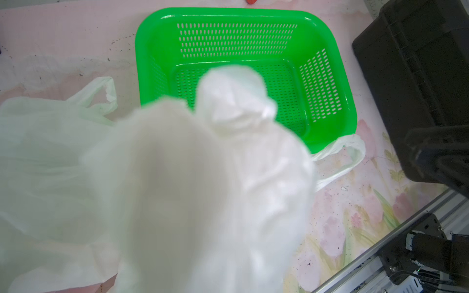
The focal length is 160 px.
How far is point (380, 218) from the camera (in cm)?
39.8
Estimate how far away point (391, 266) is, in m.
0.366
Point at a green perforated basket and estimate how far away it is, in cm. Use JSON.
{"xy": [188, 41], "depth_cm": 31.9}
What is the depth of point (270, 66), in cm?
40.4
